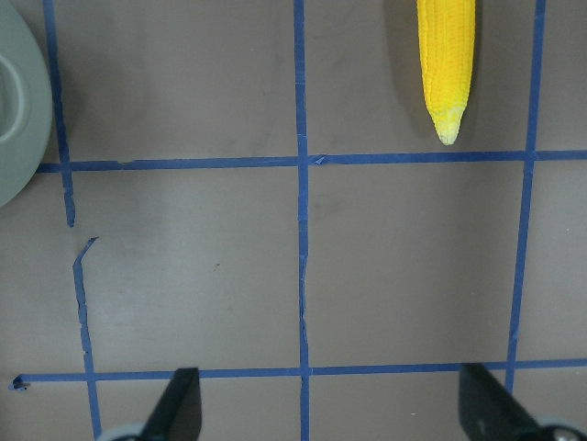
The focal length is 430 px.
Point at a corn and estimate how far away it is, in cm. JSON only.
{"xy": [446, 65], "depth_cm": 38.2}
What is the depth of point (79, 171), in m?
0.438
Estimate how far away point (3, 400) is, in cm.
48.9
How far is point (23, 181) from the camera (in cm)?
41.0
